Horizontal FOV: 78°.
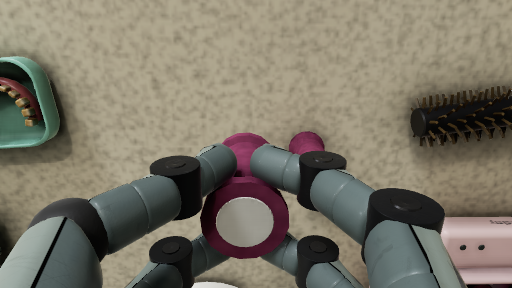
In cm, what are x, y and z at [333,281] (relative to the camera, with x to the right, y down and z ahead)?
(2.6, 4.6, 10.6)

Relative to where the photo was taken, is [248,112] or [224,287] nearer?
[248,112]

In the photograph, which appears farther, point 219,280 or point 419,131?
point 219,280

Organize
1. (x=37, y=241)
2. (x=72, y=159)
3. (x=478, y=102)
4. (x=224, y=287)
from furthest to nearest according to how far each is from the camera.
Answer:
(x=224, y=287), (x=72, y=159), (x=478, y=102), (x=37, y=241)

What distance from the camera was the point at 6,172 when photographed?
30.7 centimetres

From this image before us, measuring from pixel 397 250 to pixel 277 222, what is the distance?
6.0cm

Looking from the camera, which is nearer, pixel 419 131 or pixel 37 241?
pixel 37 241

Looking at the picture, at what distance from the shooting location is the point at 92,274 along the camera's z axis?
0.063 meters

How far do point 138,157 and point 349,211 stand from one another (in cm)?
25.8

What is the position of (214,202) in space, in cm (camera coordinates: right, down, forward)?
(-1.5, 2.2, 11.7)

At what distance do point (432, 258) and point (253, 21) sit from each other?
240 mm

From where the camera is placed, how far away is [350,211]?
8.6 centimetres

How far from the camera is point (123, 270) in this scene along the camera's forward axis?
13.79 inches

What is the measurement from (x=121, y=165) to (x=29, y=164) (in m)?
0.088

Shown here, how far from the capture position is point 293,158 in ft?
0.366

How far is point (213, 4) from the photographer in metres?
0.260

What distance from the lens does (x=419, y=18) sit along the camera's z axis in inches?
10.50

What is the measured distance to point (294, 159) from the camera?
0.111m

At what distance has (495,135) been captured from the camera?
0.304 meters

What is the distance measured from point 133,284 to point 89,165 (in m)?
0.235

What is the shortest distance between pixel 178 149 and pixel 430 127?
22.4cm

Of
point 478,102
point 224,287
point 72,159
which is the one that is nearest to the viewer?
point 478,102

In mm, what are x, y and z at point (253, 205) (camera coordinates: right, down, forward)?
(-1, 23, 117)
